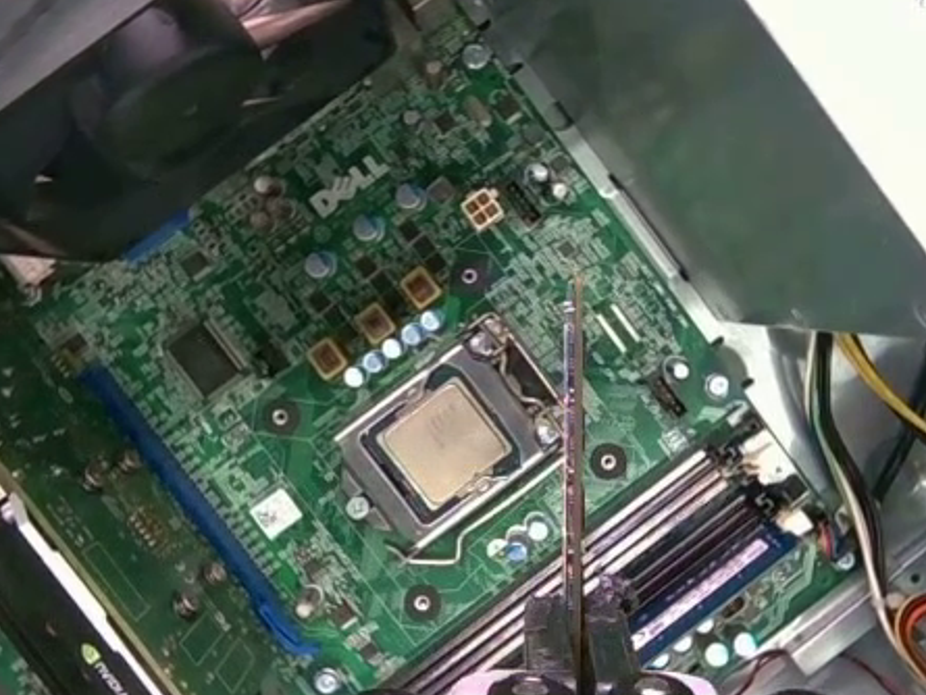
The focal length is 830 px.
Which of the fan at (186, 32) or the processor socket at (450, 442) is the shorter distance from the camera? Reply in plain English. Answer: Measured from the camera, the closer of the fan at (186, 32) and the processor socket at (450, 442) is the fan.
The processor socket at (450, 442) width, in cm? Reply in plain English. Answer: From the image, the width of the processor socket at (450, 442) is estimated at 4.6 cm.
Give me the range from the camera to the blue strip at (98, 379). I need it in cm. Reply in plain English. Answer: The blue strip at (98, 379) sits 25.3 cm from the camera.
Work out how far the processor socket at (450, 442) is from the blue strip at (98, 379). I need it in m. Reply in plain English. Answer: Straight-line distance, the processor socket at (450, 442) to the blue strip at (98, 379): 0.110 m.
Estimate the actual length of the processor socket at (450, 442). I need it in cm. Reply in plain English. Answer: Along its longest axis, the processor socket at (450, 442) measures 6.7 cm.
